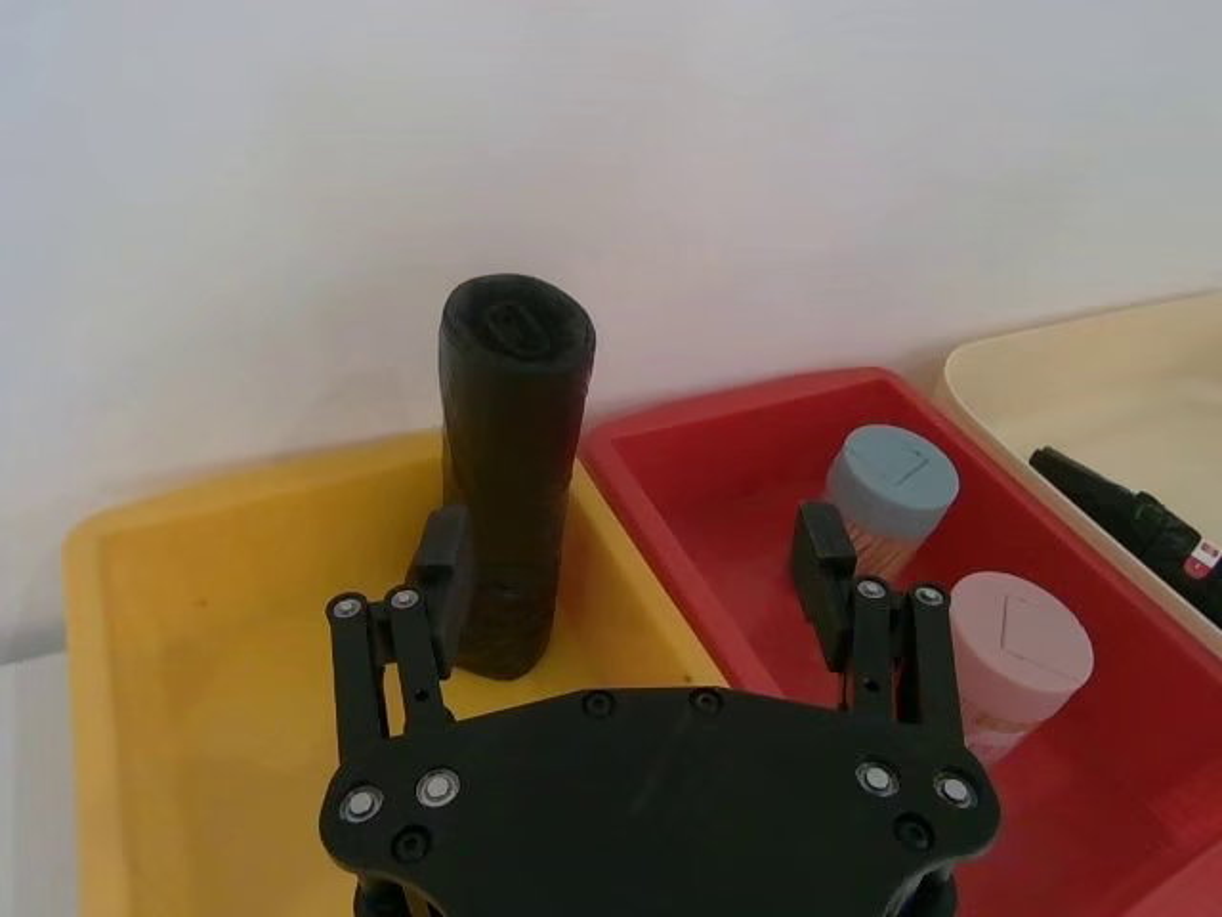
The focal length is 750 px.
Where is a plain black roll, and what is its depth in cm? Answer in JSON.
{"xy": [510, 478], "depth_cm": 22.9}
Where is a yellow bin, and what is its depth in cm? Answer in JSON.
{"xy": [174, 631], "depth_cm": 29.1}
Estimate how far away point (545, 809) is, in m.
0.106
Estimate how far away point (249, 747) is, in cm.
27.6
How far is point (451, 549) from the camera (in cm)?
16.5
